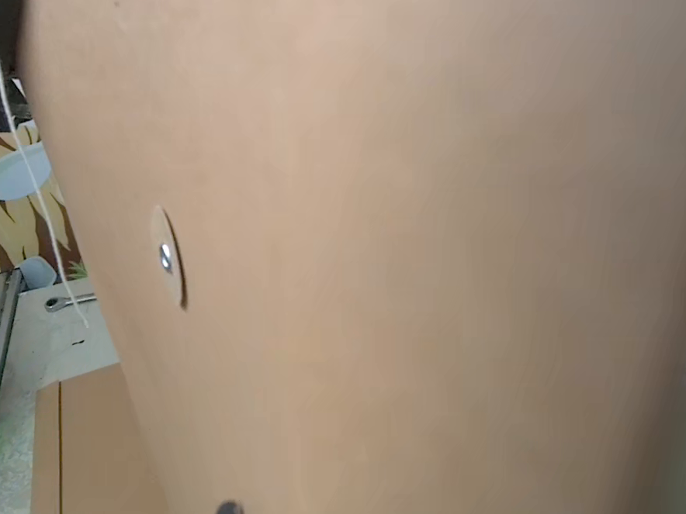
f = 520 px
Seen from the camera, the point at (29, 191) lies at a depth of 0.687 meters.
The distance between the lens and the point at (16, 225) is 0.704 meters.
The point at (42, 477) appears at a camera distance of 0.483 meters.
The point at (17, 474) sits 0.486 meters from the camera.
Weighing the point at (299, 77) against the point at (76, 443) for camera distance, the nearer is the point at (299, 77).
Seen from the camera, the point at (8, 0) lies at a depth of 0.159 meters.
The straight-line distance between the point at (17, 474) and the point at (8, 0) is 0.483 meters.
